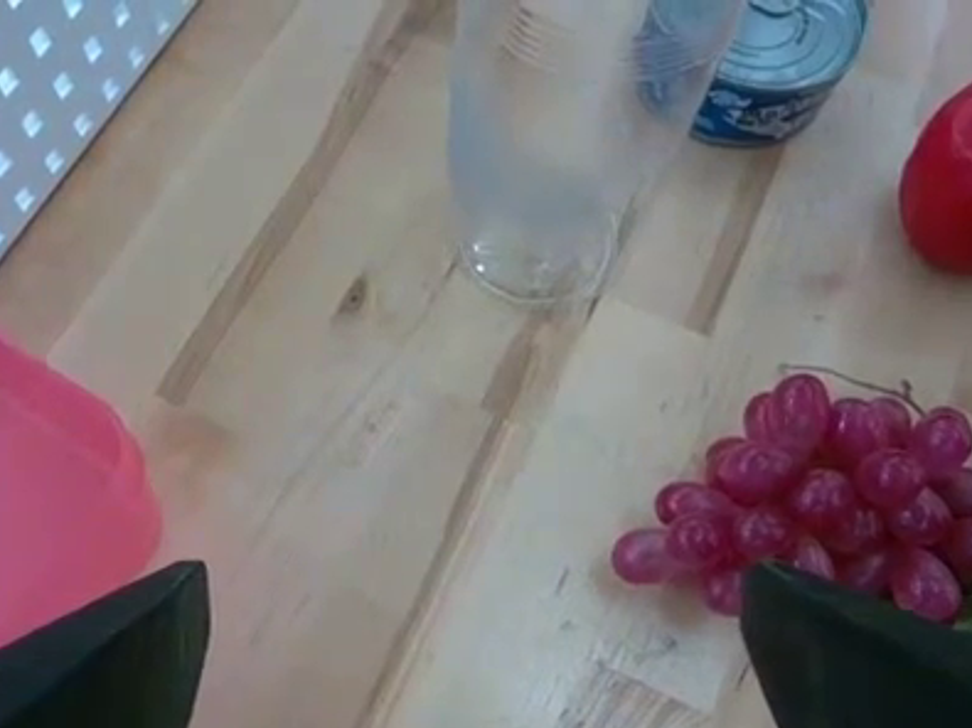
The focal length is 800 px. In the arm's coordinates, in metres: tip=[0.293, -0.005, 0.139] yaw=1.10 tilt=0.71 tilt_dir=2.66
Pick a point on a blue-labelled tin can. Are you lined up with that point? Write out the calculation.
Blue-labelled tin can: pixel (791, 52)
Going straight down, the gripper lands at: (437, 679)
Offset right in the image ≈ 0.140 m
Offset up in the image ≈ 0.230 m
Image right, in the arm's axes = (cos(yaw), sin(yaw)) = (cos(1.10), sin(1.10)) = (0.454, 0.891)
Image up, in the arm's axes = (-sin(yaw), cos(yaw)) = (-0.891, 0.454)
Move = offset right × image right + offset up × image up = 0.140 × (0.454, 0.891) + 0.230 × (-0.891, 0.454) = (-0.141, 0.229) m
Target = tip + move = (0.293, -0.005) + (-0.141, 0.229) = (0.152, 0.224) m
Length of the move = √((-0.141)² + 0.229²) = 0.269 m
Lined up (within 0.02 m)? 0.269 ≥ 0.02, so no
